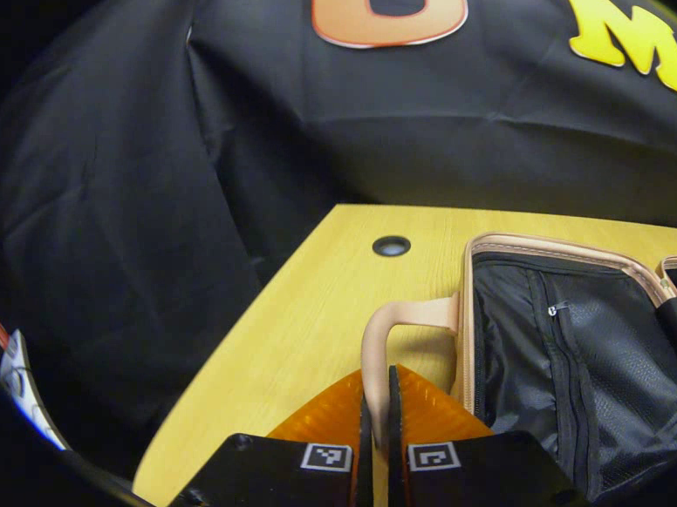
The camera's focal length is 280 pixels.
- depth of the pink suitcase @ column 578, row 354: 11.8 cm
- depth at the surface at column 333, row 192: 49.2 cm
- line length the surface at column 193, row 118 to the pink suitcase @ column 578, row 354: 64.5 cm
